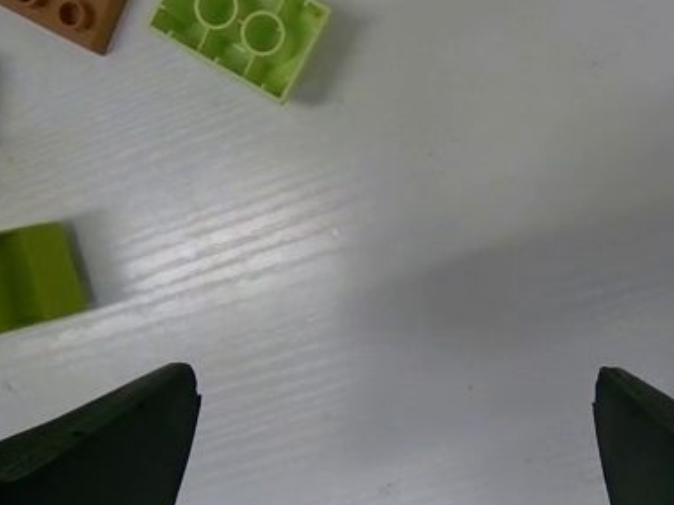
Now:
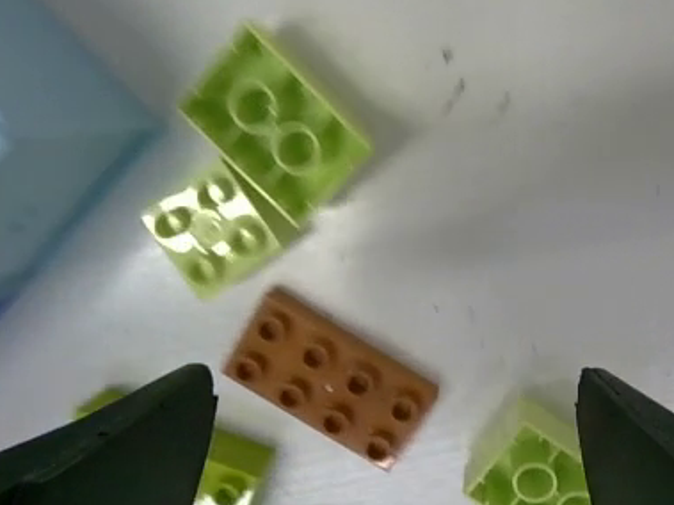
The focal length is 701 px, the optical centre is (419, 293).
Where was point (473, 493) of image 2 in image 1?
[156, 22]
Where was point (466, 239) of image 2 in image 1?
out of view
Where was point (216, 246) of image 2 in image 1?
out of view
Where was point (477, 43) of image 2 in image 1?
out of view
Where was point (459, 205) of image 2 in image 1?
out of view
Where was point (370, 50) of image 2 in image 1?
out of view
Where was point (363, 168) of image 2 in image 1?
out of view
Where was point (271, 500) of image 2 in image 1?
out of view
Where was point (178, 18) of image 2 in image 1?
out of view
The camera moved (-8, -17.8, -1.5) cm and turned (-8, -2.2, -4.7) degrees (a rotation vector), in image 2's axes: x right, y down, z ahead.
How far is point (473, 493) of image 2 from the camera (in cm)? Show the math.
In image 1: (156, 22)
Lens distortion: small
Corrected for the turn = (156, 22) rotated by (8, 2.2, 4.7) degrees = (198, -114)
Shift in y = -114 - 493 = -607 px
Pixels from centre = -114 - 293 = -407 px
Depth = (focal length · move down - pixels from centre · move ahead) / shift = (701 · (-17.8) - (-407) · (-1.5)) / (-607) = (-12477.8 - 610.5) / (-607) = -13088.3 / (-607) = 21.6 cm
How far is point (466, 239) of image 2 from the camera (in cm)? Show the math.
In image 1: out of view, so can't triangulate
Depth by eye ≈ 21.4 cm
